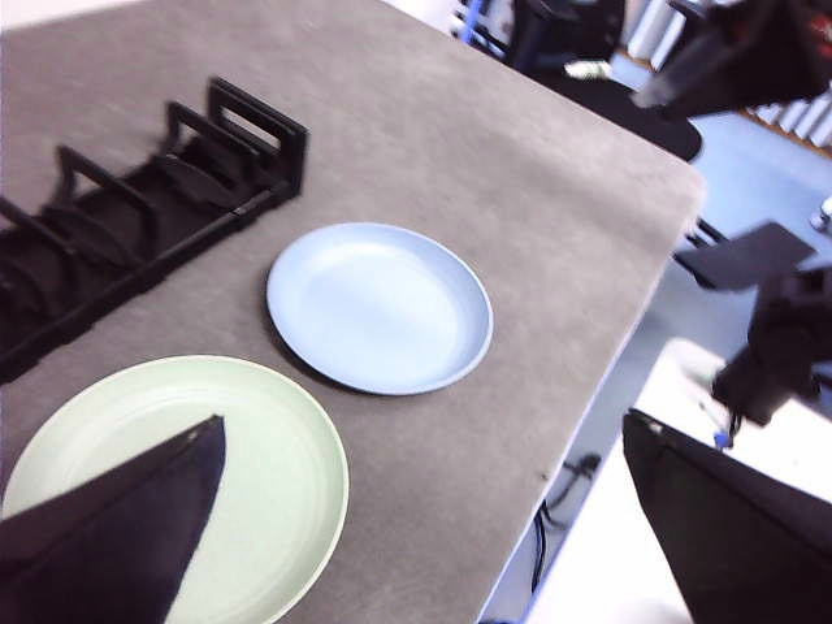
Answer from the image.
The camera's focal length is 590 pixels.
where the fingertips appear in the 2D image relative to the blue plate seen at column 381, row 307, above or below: below
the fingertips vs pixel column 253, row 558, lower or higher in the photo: higher
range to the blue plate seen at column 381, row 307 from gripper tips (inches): 16
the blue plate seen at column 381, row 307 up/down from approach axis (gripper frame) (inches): down by 4
